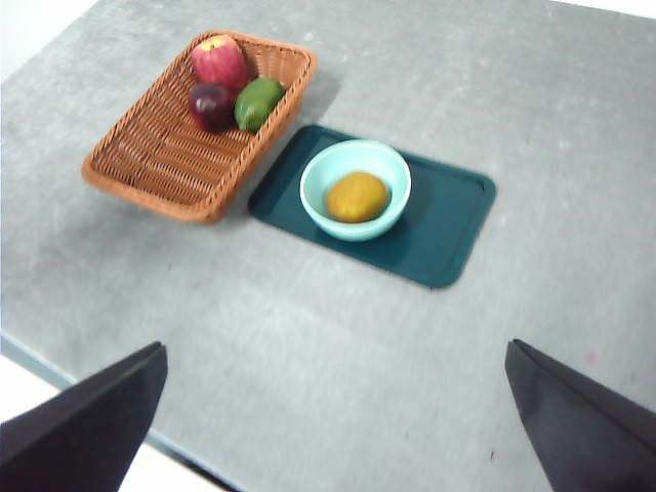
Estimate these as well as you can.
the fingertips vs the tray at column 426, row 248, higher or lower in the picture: lower
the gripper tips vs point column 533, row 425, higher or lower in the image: higher
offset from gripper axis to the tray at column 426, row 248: right: 0.100m, down: 0.117m
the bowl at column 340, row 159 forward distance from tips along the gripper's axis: 0.427m
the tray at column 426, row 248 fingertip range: 0.402m
